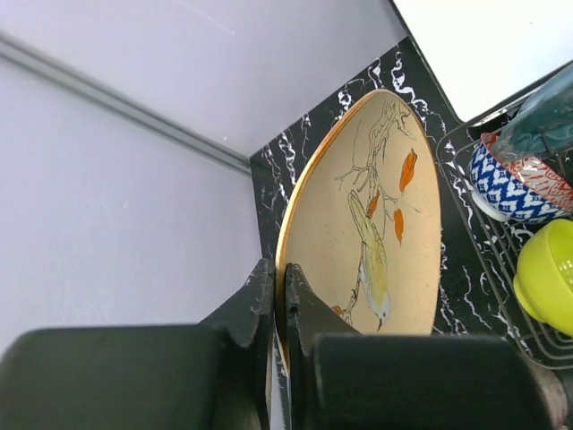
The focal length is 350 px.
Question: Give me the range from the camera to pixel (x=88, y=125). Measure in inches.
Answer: 22.3 inches from the camera.

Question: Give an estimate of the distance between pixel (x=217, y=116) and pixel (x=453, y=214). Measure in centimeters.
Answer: My estimate is 47.8 centimeters.

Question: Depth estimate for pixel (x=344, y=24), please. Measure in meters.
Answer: 0.576 meters or so.

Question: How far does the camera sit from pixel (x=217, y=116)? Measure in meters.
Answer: Depth: 0.703 meters.

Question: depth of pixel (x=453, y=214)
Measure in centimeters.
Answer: The depth is 47.5 centimeters.

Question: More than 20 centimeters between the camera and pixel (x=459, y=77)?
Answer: yes

